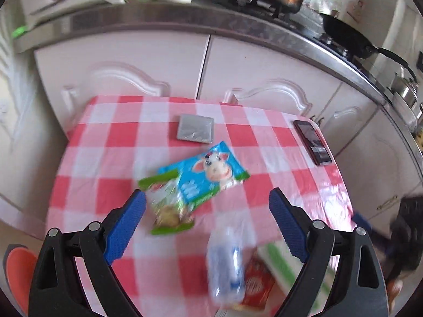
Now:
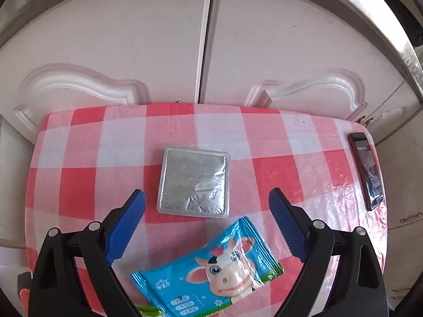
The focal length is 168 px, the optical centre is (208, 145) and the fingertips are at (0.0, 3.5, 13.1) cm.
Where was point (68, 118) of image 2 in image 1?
[115, 99]
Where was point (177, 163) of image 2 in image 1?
[187, 120]
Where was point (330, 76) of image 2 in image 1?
[275, 84]
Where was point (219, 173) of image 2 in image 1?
[208, 125]
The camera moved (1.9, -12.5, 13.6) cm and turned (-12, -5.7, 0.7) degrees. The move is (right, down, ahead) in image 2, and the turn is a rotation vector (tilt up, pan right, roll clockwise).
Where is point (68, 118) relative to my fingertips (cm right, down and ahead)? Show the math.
Match in image 1: (115, 99)
Lens distortion: too large to triangulate
Depth ≈ 16.8 cm
Right of the camera ≈ -19.3 cm
Down from the camera ≈ -3.8 cm
Offset = (right, down, depth) - fingertips = (-19.3, -3.8, 16.8) - (0.0, 3.5, 13.1) = (-19.3, -7.3, 3.7) cm
Between the fingers? no
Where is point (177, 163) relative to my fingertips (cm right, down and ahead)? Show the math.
Match in image 1: (187, 120)
Lens distortion: small
With the camera's turn undone = (187, 120) rotated by (12, 5.7, -0.7) degrees = (203, 83)
Parallax in y = 83 - 163 = -80 px
Pixels from centre = 83 - 145 = -62 px
Depth = (focal length * move down - pixels from centre * move ahead) / parallax = (168 * (-12.5) - (-62) * 13.6) / (-80) = (-2100 - (-843.2)) / (-80) = -1256.8 / (-80) = 15.7 cm
Right of the camera = (x - centre x) * depth / focal length = (177 - 208) * 15.7 / 168 = -2.9 cm
Down from the camera = (y - centre y) * depth / focal length = (163 - 145) * 15.7 / 168 = 1.7 cm
Offset = (right, down, depth) - fingertips = (-2.9, 1.7, 15.7) - (0.0, 3.5, 13.1) = (-2.9, -1.8, 2.6) cm
Between the fingers? no
